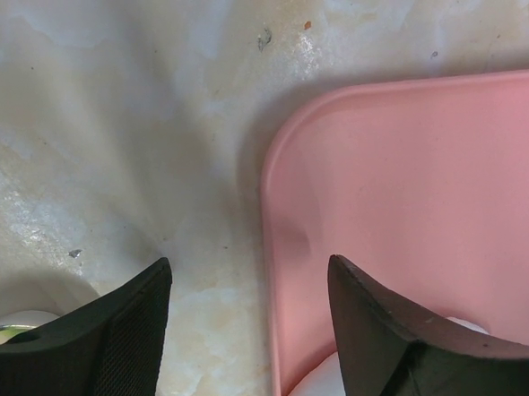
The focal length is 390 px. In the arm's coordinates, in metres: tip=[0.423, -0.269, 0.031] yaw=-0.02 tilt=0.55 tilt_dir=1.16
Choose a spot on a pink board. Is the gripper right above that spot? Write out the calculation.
Pink board: at (447, 178)
Going straight down, the gripper lands at: (245, 253)
Gap right in the image ≈ 0.088 m
Gap up in the image ≈ 0.028 m
Image right, in the arm's axes = (cos(yaw), sin(yaw)) = (cos(-0.02), sin(-0.02)) = (1.000, -0.020)
Image up, in the arm's axes = (-sin(yaw), cos(yaw)) = (0.020, 1.000)
Move = gap right × image right + gap up × image up = 0.088 × (1.000, -0.020) + 0.028 × (0.020, 1.000) = (0.089, 0.026) m
Goal = tip + move = (0.423, -0.269) + (0.089, 0.026) = (0.512, -0.243) m
Length of the move = √(0.089² + 0.026²) = 0.093 m
Lined up (within 0.02 m)? 0.093 ≥ 0.02, so no
